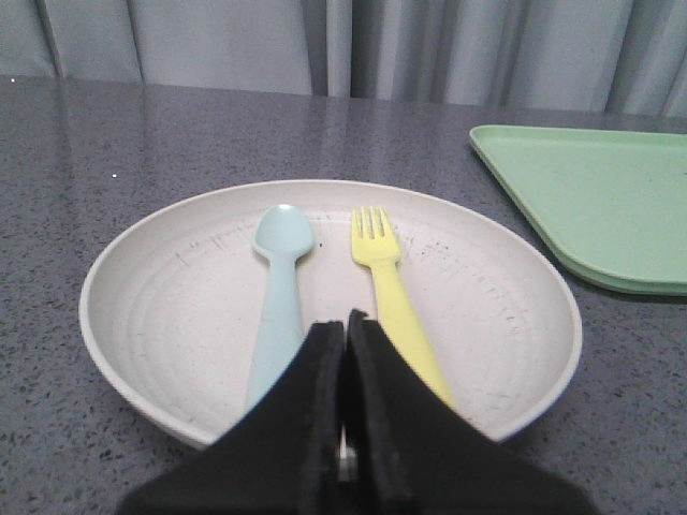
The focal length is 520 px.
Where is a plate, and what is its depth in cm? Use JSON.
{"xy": [161, 310], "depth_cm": 23.1}
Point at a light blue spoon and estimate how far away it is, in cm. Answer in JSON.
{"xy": [277, 291], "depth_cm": 23.6}
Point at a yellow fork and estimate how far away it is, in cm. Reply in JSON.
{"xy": [389, 291], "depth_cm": 24.4}
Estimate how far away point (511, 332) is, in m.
0.233
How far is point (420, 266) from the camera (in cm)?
28.3
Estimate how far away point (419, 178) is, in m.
0.408
